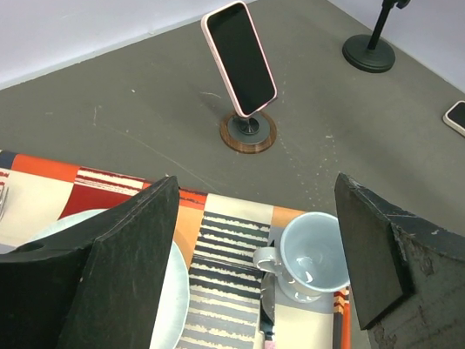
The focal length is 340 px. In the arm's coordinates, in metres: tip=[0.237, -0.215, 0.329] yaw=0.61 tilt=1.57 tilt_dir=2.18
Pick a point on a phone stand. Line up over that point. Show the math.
Phone stand: pixel (252, 135)
Spot straight below the gripper: (228, 332)
Error right in the image ≈ 0.022 m
Error up in the image ≈ 0.281 m
Image right, in the arm's axes = (cos(yaw), sin(yaw)) = (cos(0.61), sin(0.61)) = (0.820, 0.573)
Image up, in the arm's axes = (-sin(yaw), cos(yaw)) = (-0.573, 0.820)
Move = error right × image right + error up × image up = 0.022 × (0.820, 0.573) + 0.281 × (-0.573, 0.820) = (-0.143, 0.243) m
Goal = tip + move = (0.237, -0.215) + (-0.143, 0.243) = (0.094, 0.028) m
Length of the move = √((-0.143)² + 0.243²) = 0.282 m
Lined up before the move (within 0.02 m)? 0.282 ≥ 0.02, so no
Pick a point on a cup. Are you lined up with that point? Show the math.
Cup: pixel (307, 259)
Spot straight below the gripper: (228, 332)
Error right in the image ≈ 0.093 m
Error up in the image ≈ 0.079 m
Image right, in the arm's axes = (cos(yaw), sin(yaw)) = (cos(0.61), sin(0.61)) = (0.820, 0.573)
Image up, in the arm's axes = (-sin(yaw), cos(yaw)) = (-0.573, 0.820)
Move = error right × image right + error up × image up = 0.093 × (0.820, 0.573) + 0.079 × (-0.573, 0.820) = (0.031, 0.118) m
Goal = tip + move = (0.237, -0.215) + (0.031, 0.118) = (0.268, -0.097) m
Length of the move = √(0.031² + 0.118²) = 0.122 m
Lined up (within 0.02 m)? 0.122 ≥ 0.02, so no
